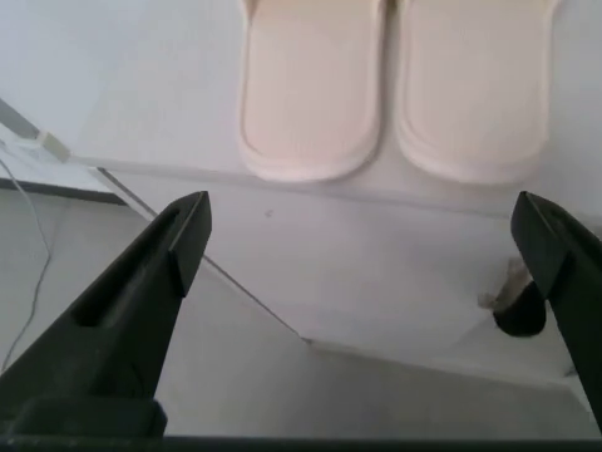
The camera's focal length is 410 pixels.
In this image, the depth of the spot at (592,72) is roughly 22.6 centimetres.
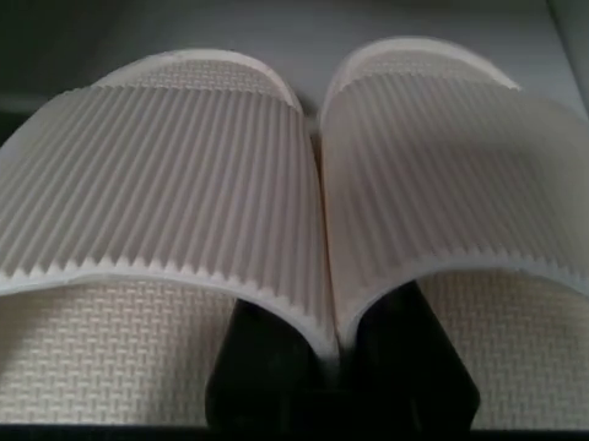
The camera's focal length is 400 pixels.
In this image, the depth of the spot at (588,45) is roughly 21.4 centimetres.
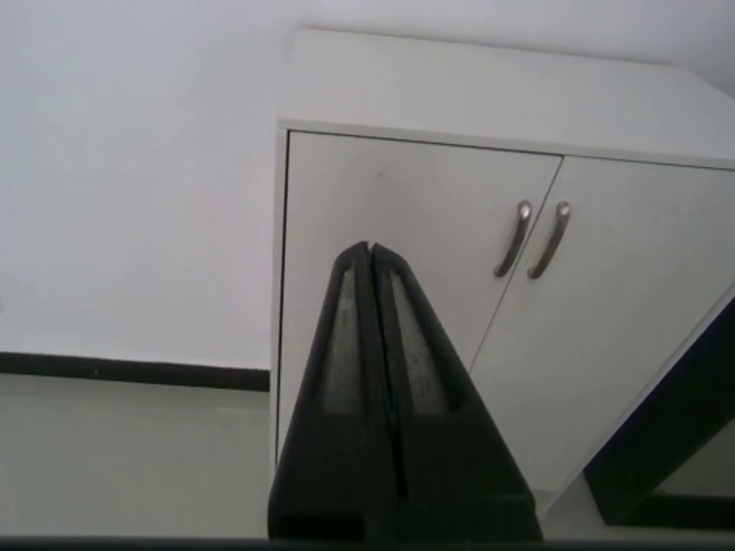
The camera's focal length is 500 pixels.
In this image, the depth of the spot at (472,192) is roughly 53.6 centimetres.
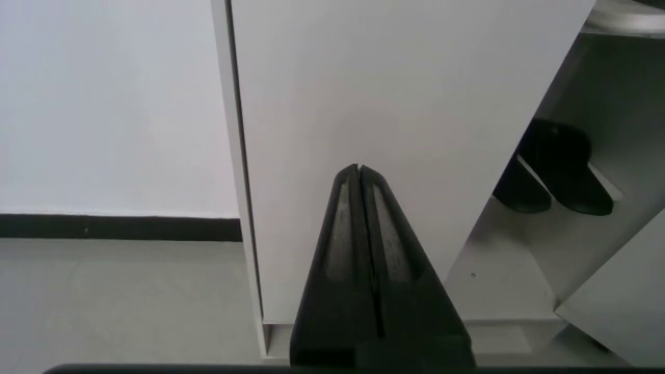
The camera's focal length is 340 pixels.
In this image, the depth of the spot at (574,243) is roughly 59.5 centimetres.
